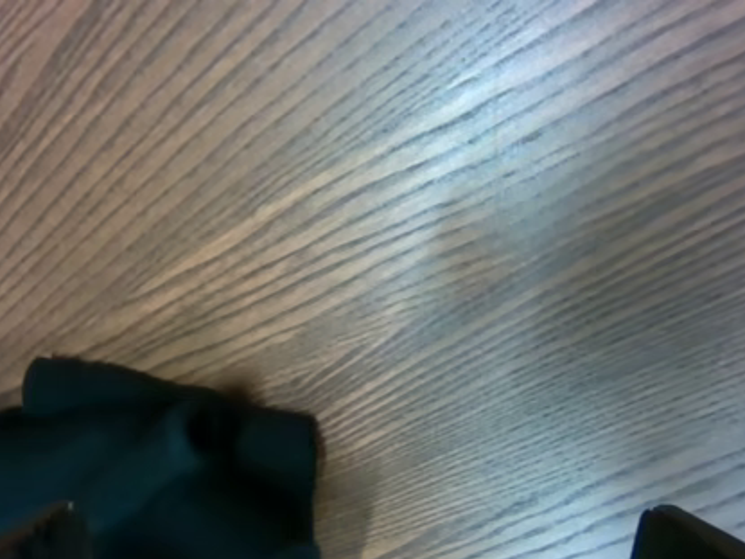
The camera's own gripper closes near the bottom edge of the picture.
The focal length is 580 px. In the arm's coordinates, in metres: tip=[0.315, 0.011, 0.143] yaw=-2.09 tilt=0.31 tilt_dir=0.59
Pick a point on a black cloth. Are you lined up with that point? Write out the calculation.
Black cloth: pixel (180, 464)
Where the gripper would land: (468, 304)
Gap right in the picture: about -0.125 m
Gap up in the picture: about -0.081 m
Picture right, in the arm's axes = (cos(yaw), sin(yaw)) = (cos(-2.09), sin(-2.09)) = (-0.496, -0.868)
Picture up, in the arm's axes = (-sin(yaw), cos(yaw)) = (0.868, -0.496)
Move = gap right * picture right + gap up * picture up = -0.125 * (-0.496, -0.868) + (-0.081) * (0.868, -0.496) = (-0.008, 0.149) m
New position = tip + move = (0.315, 0.011) + (-0.008, 0.149) = (0.307, 0.160) m
Length of the move = sqrt((-0.008)^2 + 0.149^2) = 0.149 m
Lined up (within 0.02 m)? 0.149 >= 0.02, so no
